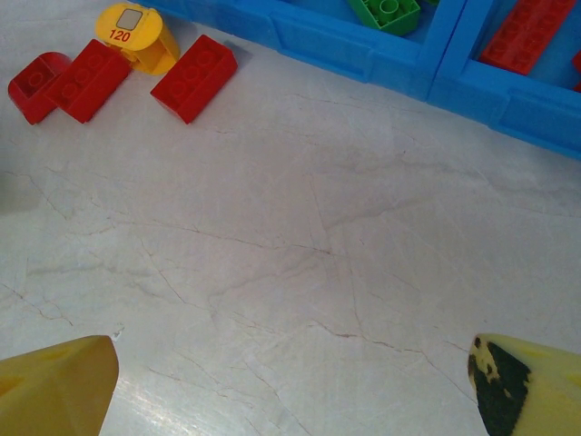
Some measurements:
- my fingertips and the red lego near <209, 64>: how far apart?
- 243 mm
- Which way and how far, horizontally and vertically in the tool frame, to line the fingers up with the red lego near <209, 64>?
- left 62 mm; up 59 mm
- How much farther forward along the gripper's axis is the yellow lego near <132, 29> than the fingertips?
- 251 mm
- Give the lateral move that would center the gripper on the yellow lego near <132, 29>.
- left 126 mm
